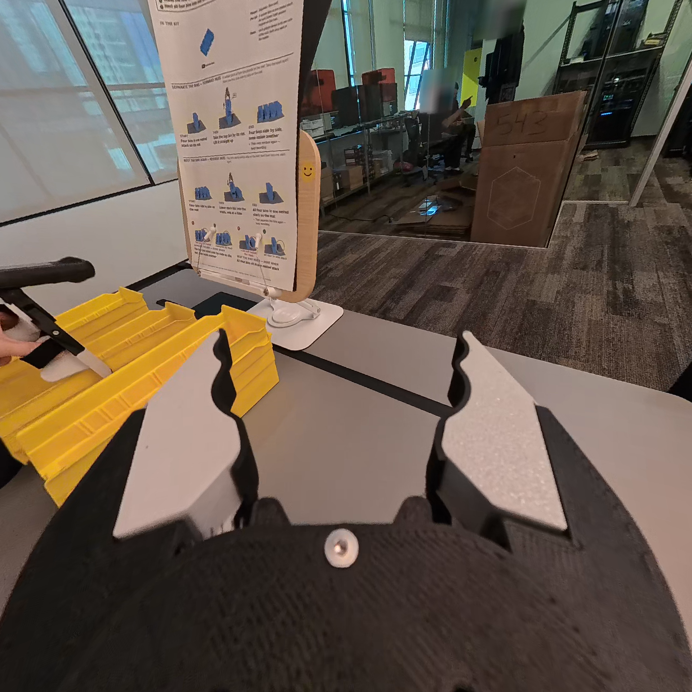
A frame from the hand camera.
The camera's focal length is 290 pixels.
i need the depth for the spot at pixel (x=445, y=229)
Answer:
269.1 centimetres
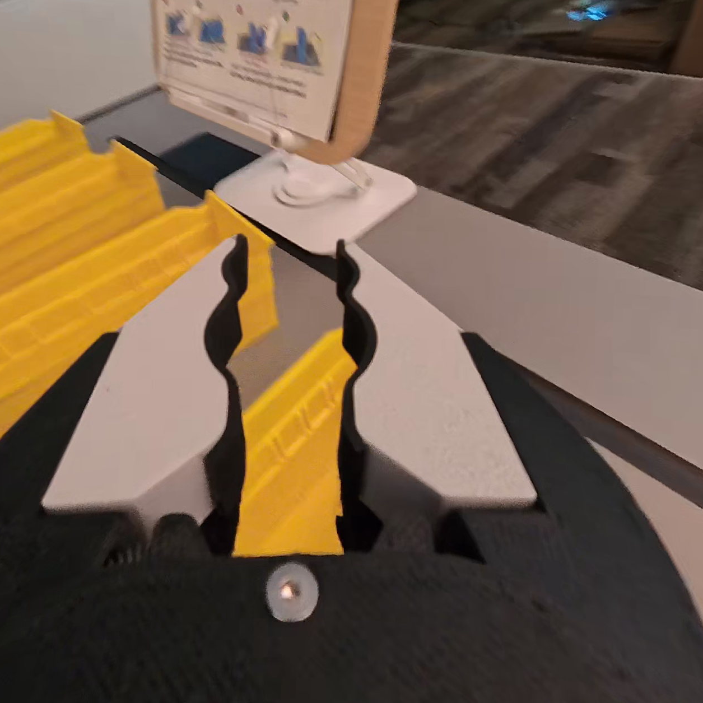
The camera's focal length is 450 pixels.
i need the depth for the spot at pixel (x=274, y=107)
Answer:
35.2 centimetres
